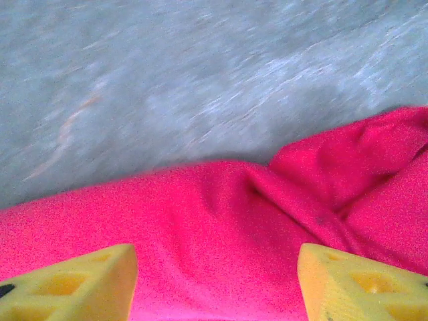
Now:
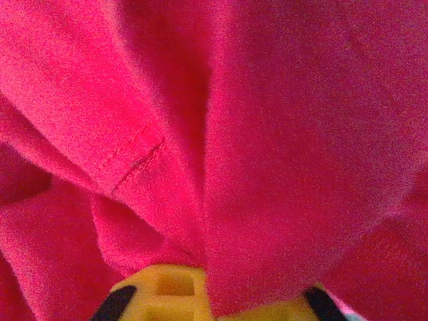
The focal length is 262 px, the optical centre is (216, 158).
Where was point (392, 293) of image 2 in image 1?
out of view
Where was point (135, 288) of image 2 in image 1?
on the gripper
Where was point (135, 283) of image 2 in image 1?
on the gripper
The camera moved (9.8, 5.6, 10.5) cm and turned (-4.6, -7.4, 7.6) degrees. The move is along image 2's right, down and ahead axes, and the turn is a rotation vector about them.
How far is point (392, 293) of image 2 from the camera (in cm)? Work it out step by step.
Same point in image 1: out of view, so can't triangulate
Depth ≈ 7.9 cm
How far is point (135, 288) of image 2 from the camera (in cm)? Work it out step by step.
Same point in image 1: it moves with the camera, so can't triangulate
Depth ≈ 6.2 cm
